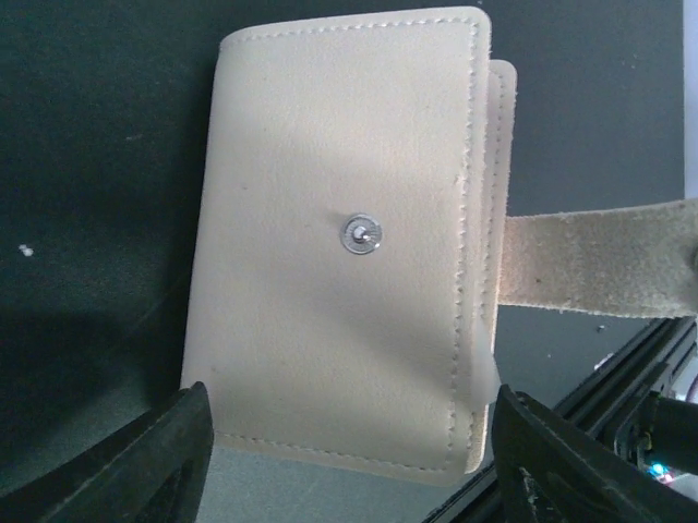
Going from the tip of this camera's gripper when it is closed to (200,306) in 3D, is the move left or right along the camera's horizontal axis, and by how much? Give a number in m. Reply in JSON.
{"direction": "left", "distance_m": 0.037}

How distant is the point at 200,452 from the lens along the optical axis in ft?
0.295

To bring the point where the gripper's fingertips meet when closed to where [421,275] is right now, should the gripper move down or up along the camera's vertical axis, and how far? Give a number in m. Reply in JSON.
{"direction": "up", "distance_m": 0.031}

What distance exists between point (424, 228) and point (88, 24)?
0.299ft

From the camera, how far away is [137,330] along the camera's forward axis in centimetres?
10.8

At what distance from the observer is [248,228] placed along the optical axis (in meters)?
0.101

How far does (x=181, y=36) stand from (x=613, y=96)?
36.8 cm

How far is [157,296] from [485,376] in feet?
0.271

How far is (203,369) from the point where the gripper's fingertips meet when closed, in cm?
3.6

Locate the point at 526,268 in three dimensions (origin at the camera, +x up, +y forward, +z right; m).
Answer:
(-0.001, 0.092, 0.038)

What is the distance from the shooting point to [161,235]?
0.364 feet

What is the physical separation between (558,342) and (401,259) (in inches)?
9.49

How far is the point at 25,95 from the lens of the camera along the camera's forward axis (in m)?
0.091

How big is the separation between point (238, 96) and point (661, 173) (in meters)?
0.525

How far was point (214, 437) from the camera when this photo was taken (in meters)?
0.098

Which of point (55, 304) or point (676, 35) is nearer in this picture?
point (55, 304)

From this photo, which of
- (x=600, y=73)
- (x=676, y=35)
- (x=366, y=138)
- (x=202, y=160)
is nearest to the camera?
(x=366, y=138)

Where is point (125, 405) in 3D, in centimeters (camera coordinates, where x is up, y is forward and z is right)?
(-3.5, 10.6, -5.6)

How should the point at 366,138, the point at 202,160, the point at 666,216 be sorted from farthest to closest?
the point at 202,160 > the point at 366,138 > the point at 666,216

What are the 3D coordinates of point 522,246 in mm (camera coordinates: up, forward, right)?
(4, 92, 37)

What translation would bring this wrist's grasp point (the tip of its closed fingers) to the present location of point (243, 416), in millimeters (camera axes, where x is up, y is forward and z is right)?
(-1, 0, -25)

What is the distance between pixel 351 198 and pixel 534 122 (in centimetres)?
20.7

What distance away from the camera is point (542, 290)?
0.293ft

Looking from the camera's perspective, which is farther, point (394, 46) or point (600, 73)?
point (600, 73)

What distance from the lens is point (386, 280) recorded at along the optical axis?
9.3 cm

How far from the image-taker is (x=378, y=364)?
0.090 m
